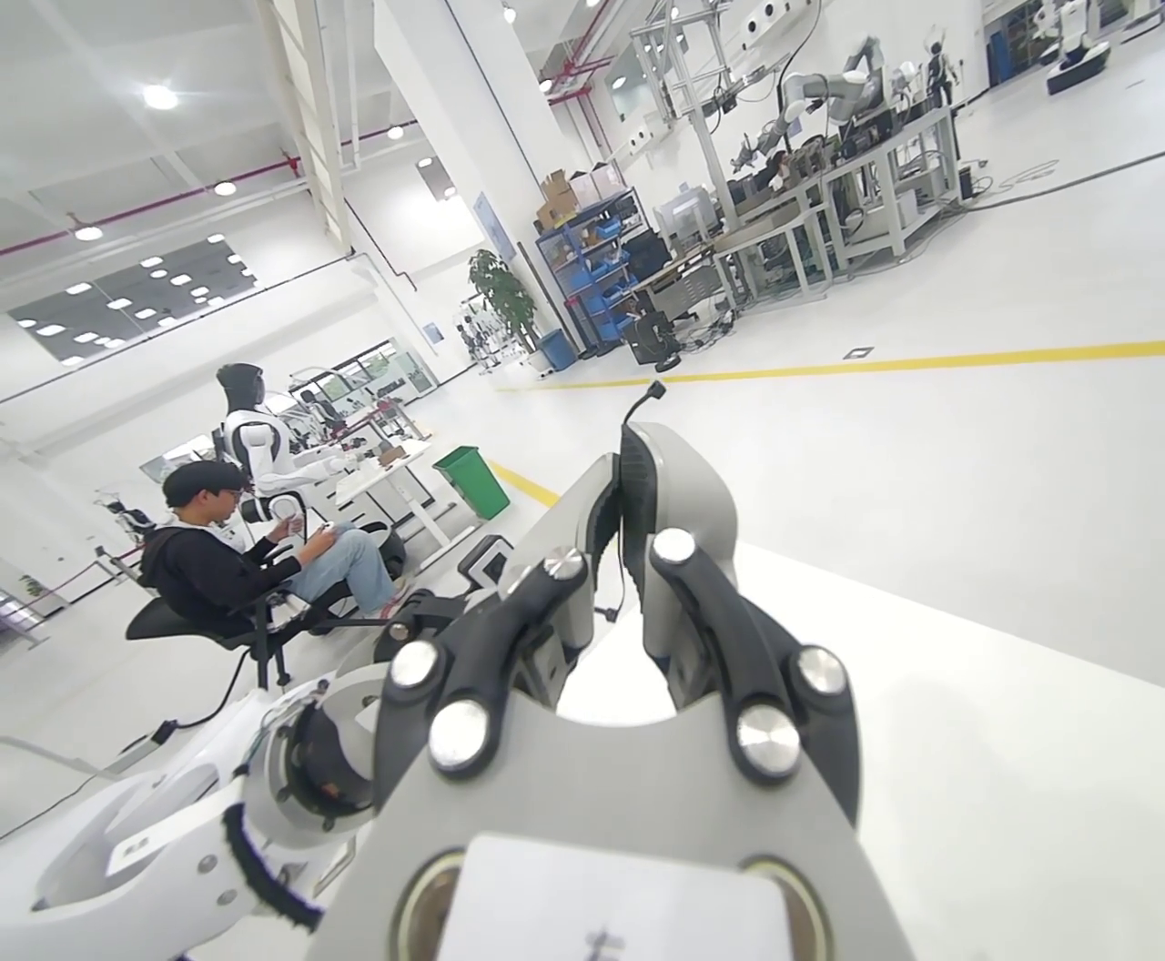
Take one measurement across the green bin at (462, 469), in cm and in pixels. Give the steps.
True span ≈ 48.3 cm
Edge pixels: (451, 452), (502, 509)
Span in the image = √((502 − 451)² + (509 − 452)²) = 76 px
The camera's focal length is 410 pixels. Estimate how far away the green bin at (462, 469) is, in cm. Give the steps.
Distance = focal length × true span / span in the image = 410 × 48.3 / 76 = 260.6 cm
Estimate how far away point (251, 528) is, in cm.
214.2
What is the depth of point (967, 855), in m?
0.238
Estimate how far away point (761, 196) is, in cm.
372.6
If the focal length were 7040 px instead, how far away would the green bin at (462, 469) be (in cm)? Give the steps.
Distance = focal length × true span / span in the image = 7040 × 48.3 / 76 = 4474.1 cm
